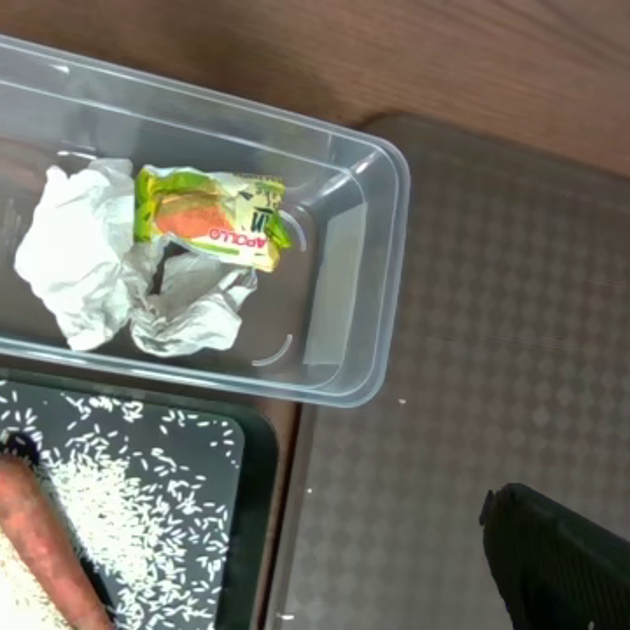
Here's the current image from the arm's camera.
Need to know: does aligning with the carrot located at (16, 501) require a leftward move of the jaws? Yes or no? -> Yes
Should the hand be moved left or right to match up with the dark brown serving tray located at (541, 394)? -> right
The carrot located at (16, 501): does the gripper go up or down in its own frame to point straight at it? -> down
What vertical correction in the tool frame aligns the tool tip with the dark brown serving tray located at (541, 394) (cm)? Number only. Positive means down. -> 15.0
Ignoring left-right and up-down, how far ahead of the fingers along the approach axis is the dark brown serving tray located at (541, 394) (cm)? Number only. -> 25.9
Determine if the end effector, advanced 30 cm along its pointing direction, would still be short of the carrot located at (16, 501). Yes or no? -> No
